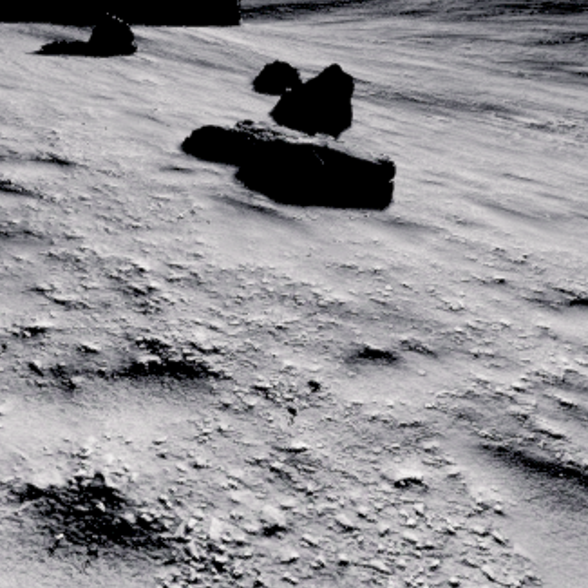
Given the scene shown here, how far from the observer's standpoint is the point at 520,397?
154 inches

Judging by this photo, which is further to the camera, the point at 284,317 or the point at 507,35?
the point at 507,35

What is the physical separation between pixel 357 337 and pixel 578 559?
190 cm

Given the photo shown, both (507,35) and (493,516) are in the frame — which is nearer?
(493,516)

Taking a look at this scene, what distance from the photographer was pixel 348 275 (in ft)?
16.9

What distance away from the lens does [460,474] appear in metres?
3.16

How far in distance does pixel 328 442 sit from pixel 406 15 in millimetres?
66394

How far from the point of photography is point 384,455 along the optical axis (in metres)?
3.21

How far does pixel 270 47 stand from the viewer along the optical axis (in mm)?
26325

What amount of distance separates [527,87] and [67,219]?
2594 cm

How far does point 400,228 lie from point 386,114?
975 centimetres

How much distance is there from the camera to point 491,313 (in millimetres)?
4982

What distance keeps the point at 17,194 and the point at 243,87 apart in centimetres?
1036

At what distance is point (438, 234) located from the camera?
6.76 meters

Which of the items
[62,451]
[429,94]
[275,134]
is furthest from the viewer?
[429,94]

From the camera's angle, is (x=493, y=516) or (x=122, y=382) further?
(x=122, y=382)

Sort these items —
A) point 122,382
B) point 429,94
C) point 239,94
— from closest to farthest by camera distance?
point 122,382, point 239,94, point 429,94

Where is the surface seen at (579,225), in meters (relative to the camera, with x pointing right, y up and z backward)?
(4.31, 1.05, -8.37)

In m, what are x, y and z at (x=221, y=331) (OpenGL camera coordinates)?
(-0.47, -0.23, -4.01)

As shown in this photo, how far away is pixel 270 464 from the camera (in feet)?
9.93

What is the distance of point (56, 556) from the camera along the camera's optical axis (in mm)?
2447

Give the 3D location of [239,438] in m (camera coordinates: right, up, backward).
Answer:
(-0.27, -0.72, -3.15)

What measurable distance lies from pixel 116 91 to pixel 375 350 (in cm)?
885
